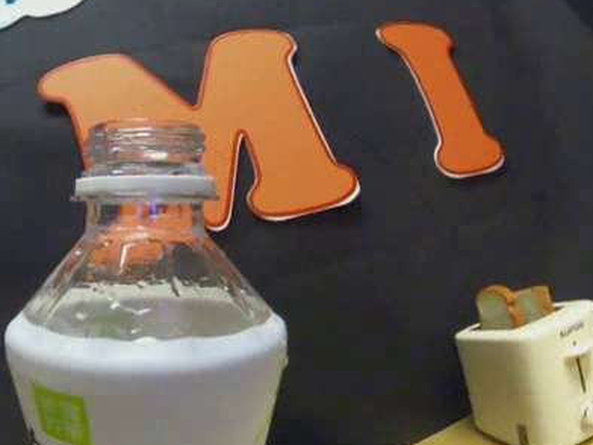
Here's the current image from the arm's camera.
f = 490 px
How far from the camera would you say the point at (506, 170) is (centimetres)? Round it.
75 centimetres.
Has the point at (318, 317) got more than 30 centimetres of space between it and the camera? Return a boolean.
True
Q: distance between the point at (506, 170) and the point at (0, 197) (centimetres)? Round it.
74 centimetres.
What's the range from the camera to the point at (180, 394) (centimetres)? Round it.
7 centimetres.
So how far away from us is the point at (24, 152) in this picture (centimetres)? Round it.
51 centimetres.
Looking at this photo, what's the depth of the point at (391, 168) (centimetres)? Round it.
68 centimetres.
